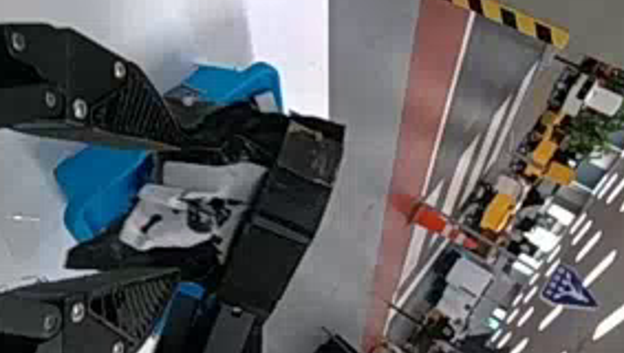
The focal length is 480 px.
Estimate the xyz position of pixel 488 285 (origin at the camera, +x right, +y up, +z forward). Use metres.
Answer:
(3.008, -1.861, 7.896)

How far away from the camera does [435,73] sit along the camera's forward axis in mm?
3516

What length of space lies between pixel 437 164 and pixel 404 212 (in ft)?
1.989

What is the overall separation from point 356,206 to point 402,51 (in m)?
1.186

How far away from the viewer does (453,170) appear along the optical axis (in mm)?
5548

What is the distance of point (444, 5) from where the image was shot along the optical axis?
3.007 m

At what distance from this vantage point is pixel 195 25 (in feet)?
1.522

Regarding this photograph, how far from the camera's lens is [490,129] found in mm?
6051

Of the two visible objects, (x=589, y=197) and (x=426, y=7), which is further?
(x=589, y=197)

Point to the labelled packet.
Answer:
(232, 184)

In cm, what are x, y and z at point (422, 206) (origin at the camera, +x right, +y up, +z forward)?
(116.1, -31.6, 496.6)

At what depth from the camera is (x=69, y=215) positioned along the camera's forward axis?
365 mm

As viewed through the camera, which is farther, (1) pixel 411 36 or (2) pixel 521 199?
(2) pixel 521 199

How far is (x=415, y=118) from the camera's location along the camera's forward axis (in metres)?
3.668

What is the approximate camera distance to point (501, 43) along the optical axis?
14.649ft

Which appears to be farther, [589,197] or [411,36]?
[589,197]

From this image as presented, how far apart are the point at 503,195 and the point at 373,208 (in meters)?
4.970

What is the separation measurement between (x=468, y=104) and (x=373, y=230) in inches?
62.23
